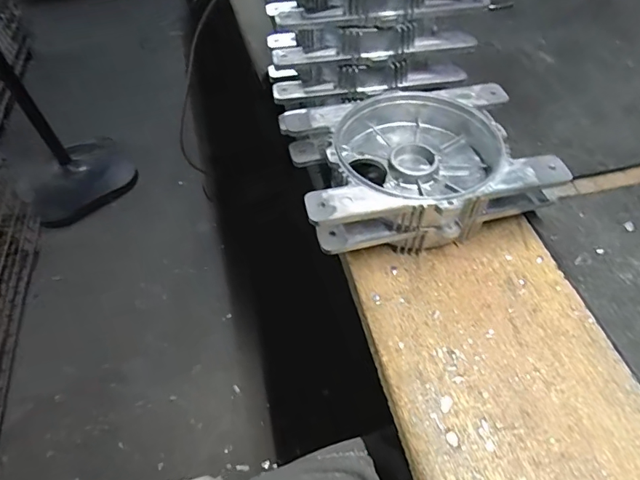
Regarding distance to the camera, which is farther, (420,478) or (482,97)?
(482,97)

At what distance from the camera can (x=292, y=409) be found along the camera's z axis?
1109 millimetres

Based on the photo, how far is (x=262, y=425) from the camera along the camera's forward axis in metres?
1.100

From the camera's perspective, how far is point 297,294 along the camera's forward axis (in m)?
1.300

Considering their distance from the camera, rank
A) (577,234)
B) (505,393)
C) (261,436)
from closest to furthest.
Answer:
(505,393) → (577,234) → (261,436)

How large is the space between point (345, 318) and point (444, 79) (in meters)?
0.727

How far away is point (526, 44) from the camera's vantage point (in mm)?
782

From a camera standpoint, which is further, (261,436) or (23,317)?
(23,317)

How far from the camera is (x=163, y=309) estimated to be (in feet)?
4.489

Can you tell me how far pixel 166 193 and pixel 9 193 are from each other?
20.77 inches

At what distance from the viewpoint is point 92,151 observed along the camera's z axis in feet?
6.008

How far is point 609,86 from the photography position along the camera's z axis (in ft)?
2.300

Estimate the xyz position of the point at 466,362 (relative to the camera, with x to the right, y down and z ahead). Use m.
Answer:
(0.141, 0.118, 0.424)

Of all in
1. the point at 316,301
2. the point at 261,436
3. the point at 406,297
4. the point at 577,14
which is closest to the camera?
the point at 406,297

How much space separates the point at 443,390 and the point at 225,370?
896 mm

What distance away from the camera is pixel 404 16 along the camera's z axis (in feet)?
1.818

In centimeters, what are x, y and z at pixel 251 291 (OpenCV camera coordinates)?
(-21.2, 15.8, 136.4)

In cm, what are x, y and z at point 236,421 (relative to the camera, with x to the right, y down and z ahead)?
(-21.0, 45.9, 111.5)

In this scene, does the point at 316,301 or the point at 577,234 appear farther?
the point at 316,301

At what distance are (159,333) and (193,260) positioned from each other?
279 millimetres

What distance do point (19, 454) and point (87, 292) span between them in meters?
0.512

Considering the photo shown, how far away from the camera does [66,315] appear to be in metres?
1.377

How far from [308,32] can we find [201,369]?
3.047 ft
